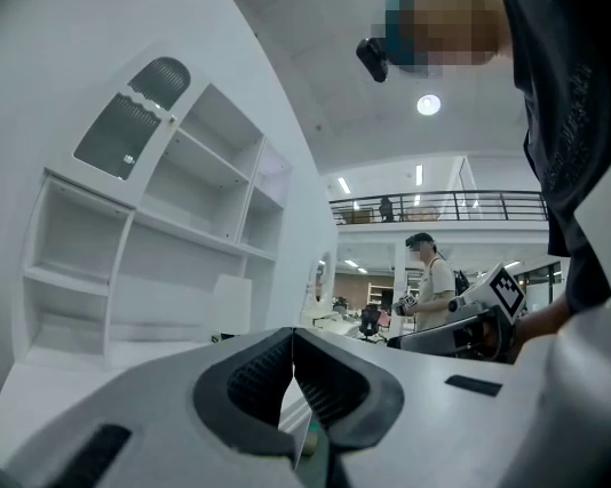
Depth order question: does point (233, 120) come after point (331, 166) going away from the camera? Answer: no
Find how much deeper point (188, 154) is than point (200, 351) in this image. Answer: Point (188, 154) sits 0.509 metres further back.
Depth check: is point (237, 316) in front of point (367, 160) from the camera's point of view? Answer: yes
